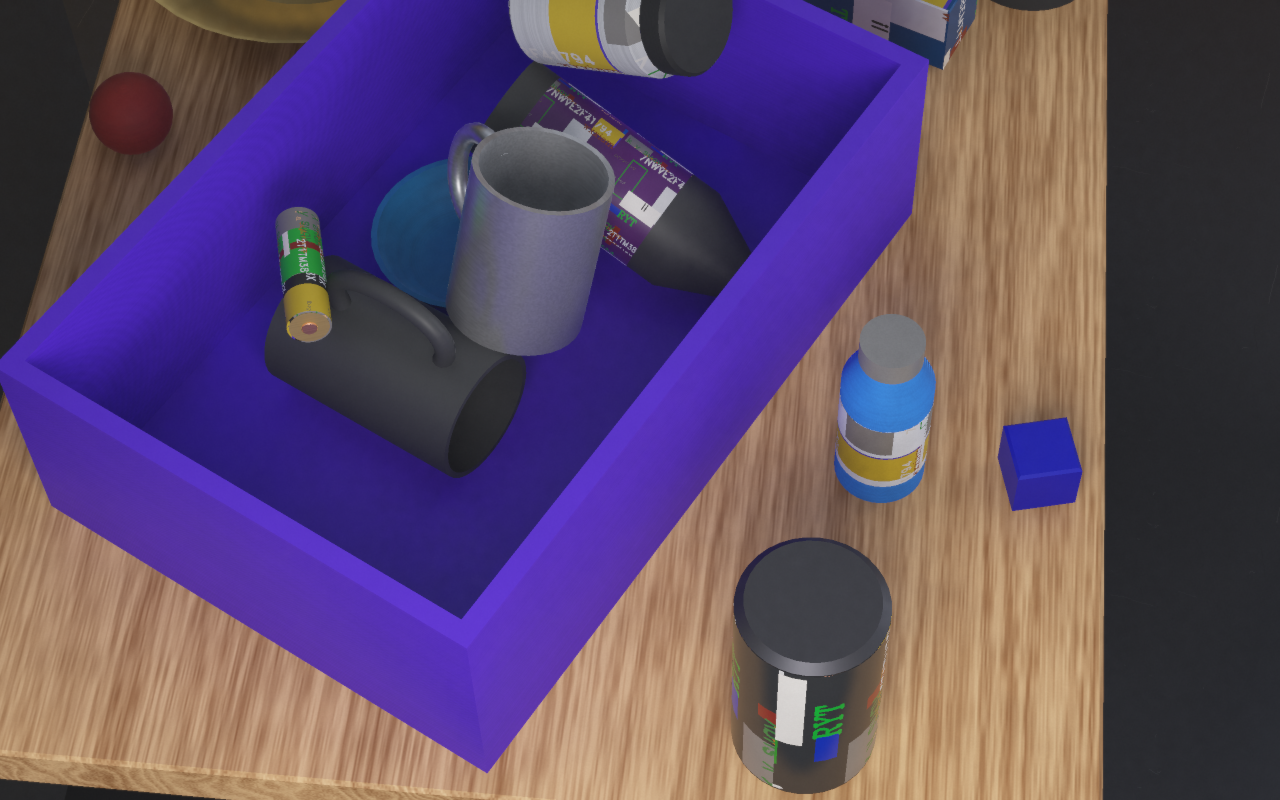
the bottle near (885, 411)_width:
0.04m
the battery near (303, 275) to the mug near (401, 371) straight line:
0.06m
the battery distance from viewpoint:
1.17m
